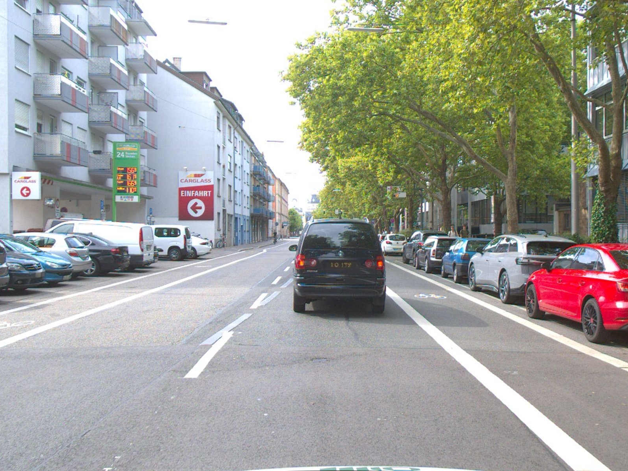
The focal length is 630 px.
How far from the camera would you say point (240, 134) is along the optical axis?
72.6m

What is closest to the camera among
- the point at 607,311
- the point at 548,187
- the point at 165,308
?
the point at 607,311

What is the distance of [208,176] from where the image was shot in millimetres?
54924

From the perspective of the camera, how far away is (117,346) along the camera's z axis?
27.5 ft

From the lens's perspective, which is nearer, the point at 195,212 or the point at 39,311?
the point at 39,311

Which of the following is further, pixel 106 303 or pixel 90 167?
pixel 90 167

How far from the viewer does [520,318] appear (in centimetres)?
1155

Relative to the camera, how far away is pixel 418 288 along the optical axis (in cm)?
1719

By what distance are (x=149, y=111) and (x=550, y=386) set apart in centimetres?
4740

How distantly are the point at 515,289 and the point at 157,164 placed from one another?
45424 mm

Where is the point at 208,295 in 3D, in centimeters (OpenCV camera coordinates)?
(-247, 135, 1498)

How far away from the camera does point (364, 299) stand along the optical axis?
465 inches

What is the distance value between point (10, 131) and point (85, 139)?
948 centimetres

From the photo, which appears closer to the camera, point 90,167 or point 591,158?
point 591,158

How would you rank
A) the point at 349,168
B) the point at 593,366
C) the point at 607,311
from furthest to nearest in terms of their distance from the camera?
the point at 349,168 > the point at 607,311 > the point at 593,366

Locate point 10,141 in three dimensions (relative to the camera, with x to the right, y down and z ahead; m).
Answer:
(-13.81, -4.09, 29.38)

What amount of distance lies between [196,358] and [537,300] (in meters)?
6.99

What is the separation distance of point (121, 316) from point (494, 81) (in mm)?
11598

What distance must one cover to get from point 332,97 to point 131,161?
14.3 m

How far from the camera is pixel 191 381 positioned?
6.61m

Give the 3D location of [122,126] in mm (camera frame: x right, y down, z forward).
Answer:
(-12256, -6651, 41021)

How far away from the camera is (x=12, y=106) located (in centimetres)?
2967

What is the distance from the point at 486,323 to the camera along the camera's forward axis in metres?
10.9
